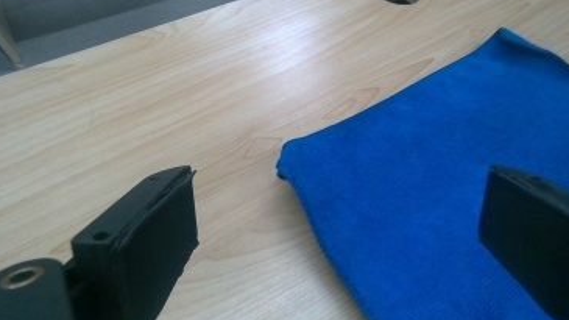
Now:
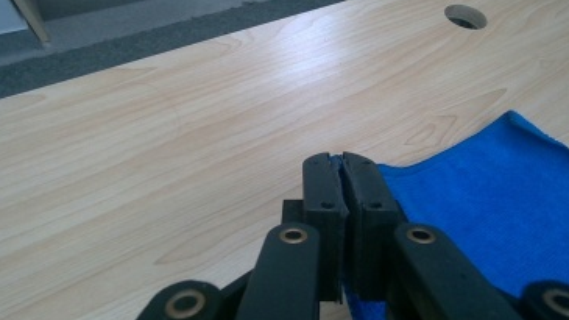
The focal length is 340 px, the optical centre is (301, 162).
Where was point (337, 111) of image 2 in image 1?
[255, 92]
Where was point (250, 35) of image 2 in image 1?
[174, 27]
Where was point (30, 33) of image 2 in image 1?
[1, 55]
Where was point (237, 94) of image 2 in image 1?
[155, 84]
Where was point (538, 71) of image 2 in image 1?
[468, 39]
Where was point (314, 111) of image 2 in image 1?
[231, 94]
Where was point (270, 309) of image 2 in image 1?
on the gripper
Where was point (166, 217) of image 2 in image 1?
[67, 207]
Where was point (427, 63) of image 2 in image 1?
[354, 40]
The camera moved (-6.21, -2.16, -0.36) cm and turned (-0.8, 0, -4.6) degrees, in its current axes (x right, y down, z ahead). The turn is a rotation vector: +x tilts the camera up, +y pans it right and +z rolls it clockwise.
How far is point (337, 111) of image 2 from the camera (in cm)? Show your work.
In image 1: (255, 92)
Lens distortion: small
Corrected for the turn = (255, 92) rotated by (0.8, 0, 4.6) degrees = (261, 84)
Parallax in x = 261 - 337 = -76 px
Pixels from centre = 261 - 301 = -40 px
Depth = (focal length * move right - pixels from centre * move ahead) / parallax = (340 * (-6.21) - (-40) * (-0.36)) / (-76) = (-2111.4 - 14.4) / (-76) = -2125.8 / (-76) = 28.0 cm
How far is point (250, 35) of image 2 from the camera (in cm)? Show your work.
In image 1: (174, 27)
Lens distortion: small
Corrected for the turn = (174, 27) rotated by (0.8, 0, 4.6) degrees = (185, 12)
Parallax in x = 185 - 250 = -65 px
Pixels from centre = 185 - 301 = -116 px
Depth = (focal length * move right - pixels from centre * move ahead) / parallax = (340 * (-6.21) - (-116) * (-0.36)) / (-65) = (-2111.4 - 41.76) / (-65) = -2153.16 / (-65) = 33.1 cm
